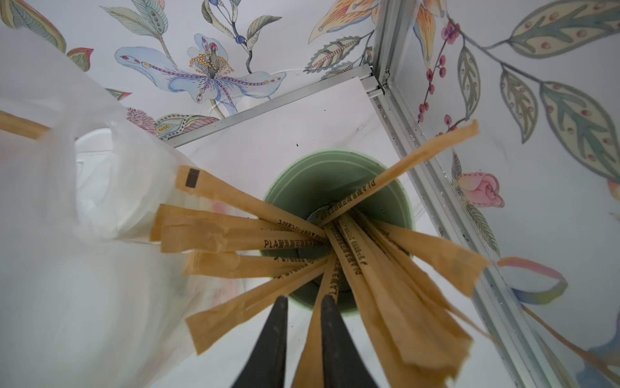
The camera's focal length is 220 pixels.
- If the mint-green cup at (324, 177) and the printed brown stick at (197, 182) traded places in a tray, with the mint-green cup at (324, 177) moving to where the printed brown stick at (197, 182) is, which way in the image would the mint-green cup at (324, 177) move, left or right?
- Left.
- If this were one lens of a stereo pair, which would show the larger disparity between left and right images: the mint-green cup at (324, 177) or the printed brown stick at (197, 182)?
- The printed brown stick.
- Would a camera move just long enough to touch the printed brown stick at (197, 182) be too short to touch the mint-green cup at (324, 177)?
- Yes.
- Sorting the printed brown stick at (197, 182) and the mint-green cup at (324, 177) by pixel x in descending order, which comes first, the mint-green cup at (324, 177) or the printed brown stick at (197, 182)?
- The mint-green cup.
